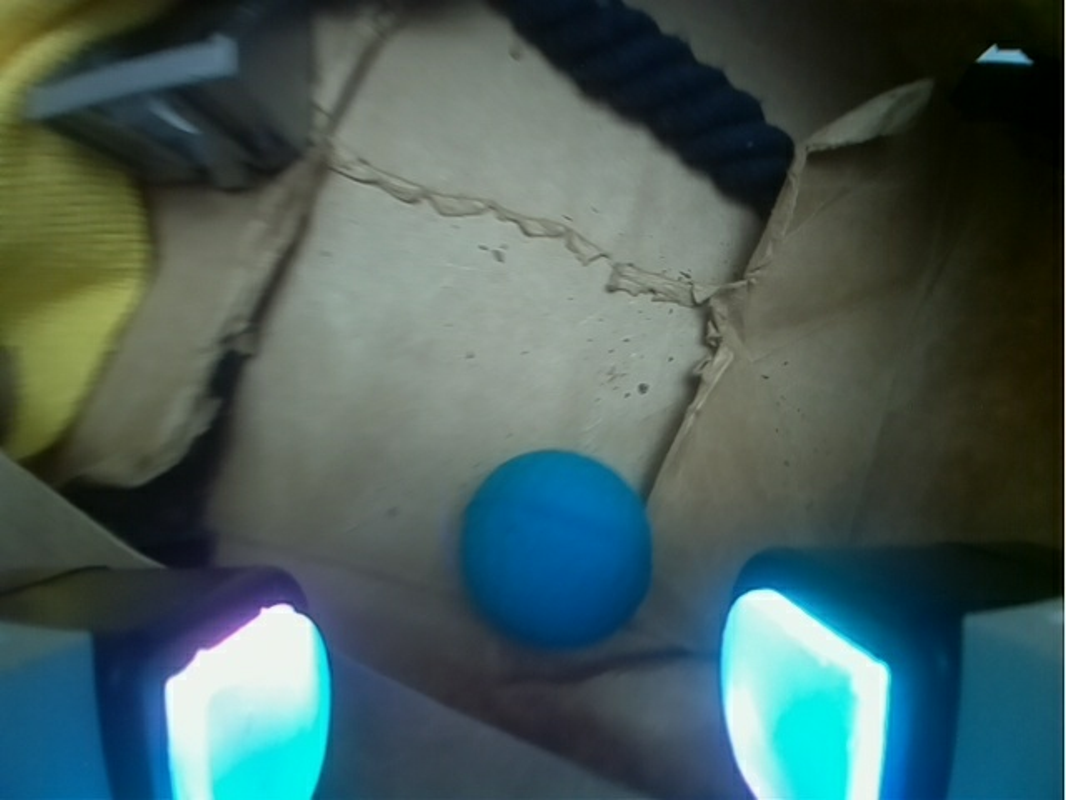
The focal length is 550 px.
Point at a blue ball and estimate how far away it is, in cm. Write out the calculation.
Pixel: (557, 532)
Edges: (555, 452), (555, 647)
Span in pixels = 647 - 452 = 195 px
Actual span ~ 3.8 cm
Distance from the camera = focal length * actual span / span in pixels = 550 * 3.8 / 195 = 10.7 cm
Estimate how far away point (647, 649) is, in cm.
13.3
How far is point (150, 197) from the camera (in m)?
0.123
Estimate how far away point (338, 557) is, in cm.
12.8
